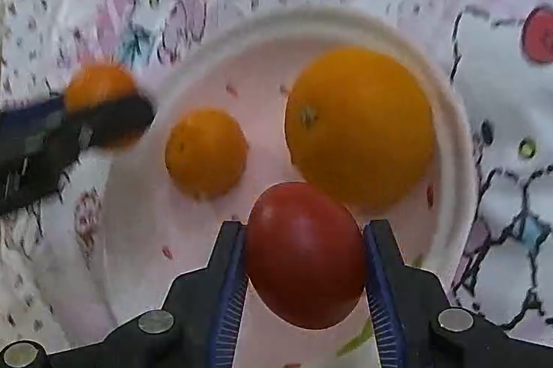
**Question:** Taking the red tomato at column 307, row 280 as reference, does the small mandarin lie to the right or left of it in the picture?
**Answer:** left

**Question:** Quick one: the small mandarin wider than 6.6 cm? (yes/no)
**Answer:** no

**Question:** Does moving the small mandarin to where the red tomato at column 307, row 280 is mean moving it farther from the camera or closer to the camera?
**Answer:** closer

